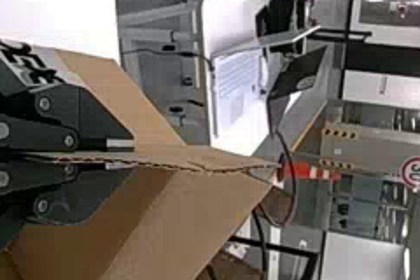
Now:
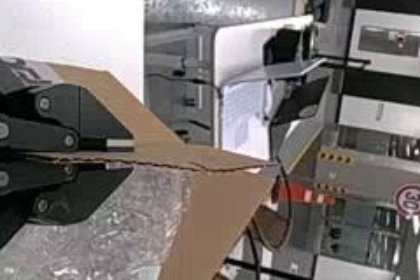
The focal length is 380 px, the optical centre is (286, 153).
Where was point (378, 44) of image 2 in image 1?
[380, 16]
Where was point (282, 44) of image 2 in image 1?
[275, 14]
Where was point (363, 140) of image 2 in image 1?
[367, 115]
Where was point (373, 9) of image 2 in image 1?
out of view
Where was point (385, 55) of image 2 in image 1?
[387, 26]
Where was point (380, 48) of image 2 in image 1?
[381, 19]
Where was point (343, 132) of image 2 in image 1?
[347, 107]
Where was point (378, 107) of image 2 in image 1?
[382, 81]
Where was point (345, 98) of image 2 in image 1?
[348, 73]
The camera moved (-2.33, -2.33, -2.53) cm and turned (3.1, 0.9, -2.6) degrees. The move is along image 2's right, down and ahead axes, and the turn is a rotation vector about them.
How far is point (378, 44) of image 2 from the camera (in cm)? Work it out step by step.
In image 1: (380, 16)
Lens distortion: small
Corrected for the turn = (380, 16) rotated by (-3.1, -0.9, 2.6) degrees = (378, 43)
Parallax in y = 43 - 44 = -1 px, too small to triangulate
Estimated depth ≈ 867.7 cm
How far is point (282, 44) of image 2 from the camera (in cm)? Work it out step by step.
In image 1: (275, 14)
Lens distortion: small
Corrected for the turn = (275, 14) rotated by (-3.1, -0.9, 2.6) degrees = (275, 36)
Parallax in y = 36 - 44 = -8 px, too small to triangulate
Estimated depth ≈ 140.7 cm
